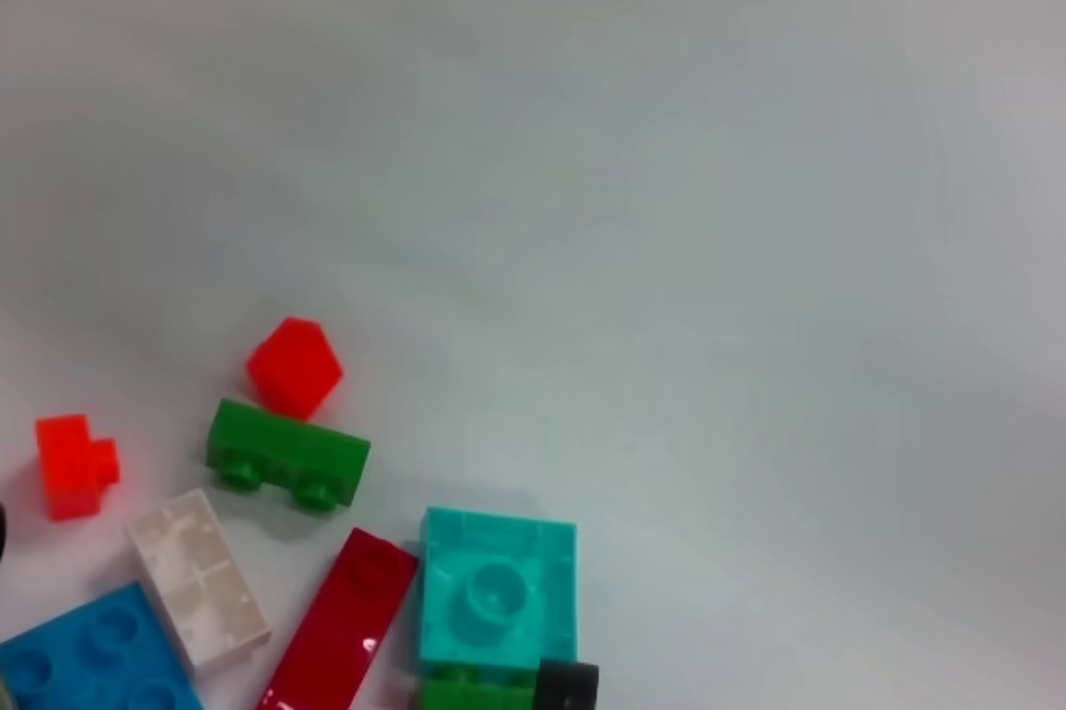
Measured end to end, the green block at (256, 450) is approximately 3.1 cm.
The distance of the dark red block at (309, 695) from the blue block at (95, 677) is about 3.8 cm.
